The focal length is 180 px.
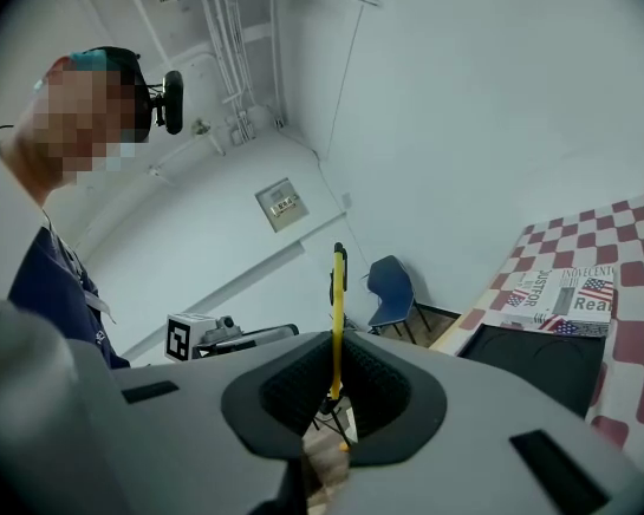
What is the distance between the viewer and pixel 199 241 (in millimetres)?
1950

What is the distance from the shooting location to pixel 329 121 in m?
1.371

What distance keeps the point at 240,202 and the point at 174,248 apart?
103.1 cm

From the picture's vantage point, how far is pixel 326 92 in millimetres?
1129

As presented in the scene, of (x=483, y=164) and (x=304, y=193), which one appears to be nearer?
(x=483, y=164)

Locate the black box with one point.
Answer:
[540,360]

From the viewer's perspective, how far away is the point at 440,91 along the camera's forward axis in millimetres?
493

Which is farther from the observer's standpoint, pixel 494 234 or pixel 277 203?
pixel 277 203

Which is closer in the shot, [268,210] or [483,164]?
[483,164]

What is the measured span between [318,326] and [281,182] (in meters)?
1.813

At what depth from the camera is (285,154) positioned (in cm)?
207.8

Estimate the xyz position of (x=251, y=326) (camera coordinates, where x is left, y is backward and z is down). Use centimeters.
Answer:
(85.7, -204.6, 83.6)

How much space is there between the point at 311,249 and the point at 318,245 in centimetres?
10.1

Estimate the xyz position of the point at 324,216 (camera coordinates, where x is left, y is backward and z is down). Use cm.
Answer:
(-2.5, -210.5, -49.0)

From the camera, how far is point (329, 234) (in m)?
2.117

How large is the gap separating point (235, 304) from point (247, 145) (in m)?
2.023

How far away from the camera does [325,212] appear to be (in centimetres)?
210.9

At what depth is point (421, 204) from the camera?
1.073 meters
